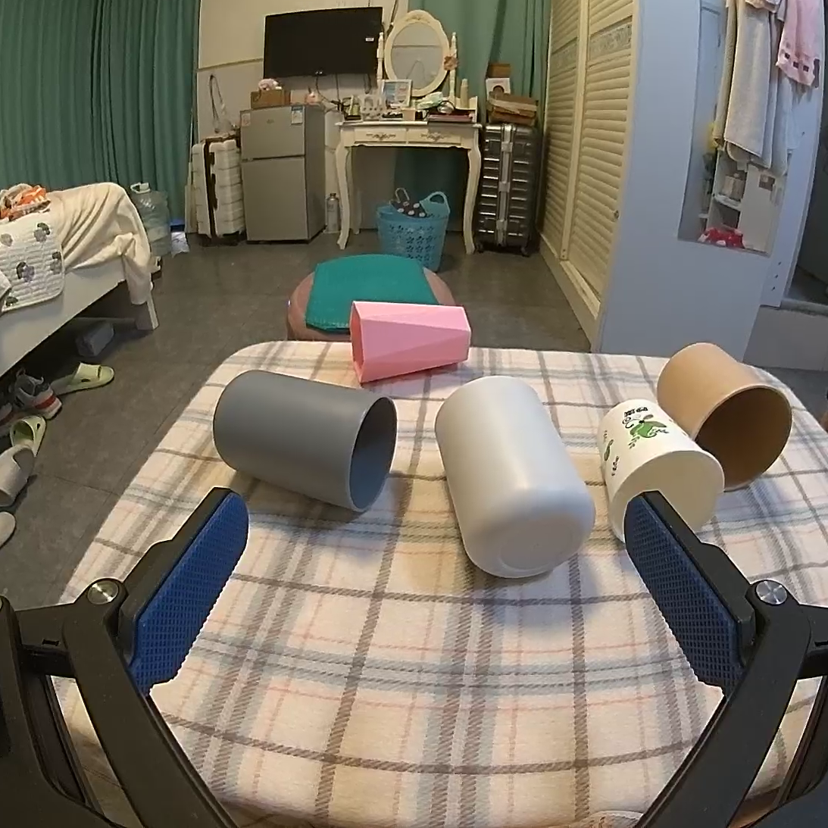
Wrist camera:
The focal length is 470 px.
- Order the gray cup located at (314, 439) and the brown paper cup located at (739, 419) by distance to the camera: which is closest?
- The gray cup is closest.
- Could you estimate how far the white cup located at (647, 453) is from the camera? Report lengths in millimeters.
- 228 mm from the camera.
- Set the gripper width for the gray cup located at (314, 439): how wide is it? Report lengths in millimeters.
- About 65 mm across.
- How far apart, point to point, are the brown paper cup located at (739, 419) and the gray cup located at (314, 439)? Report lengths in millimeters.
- About 312 mm apart.
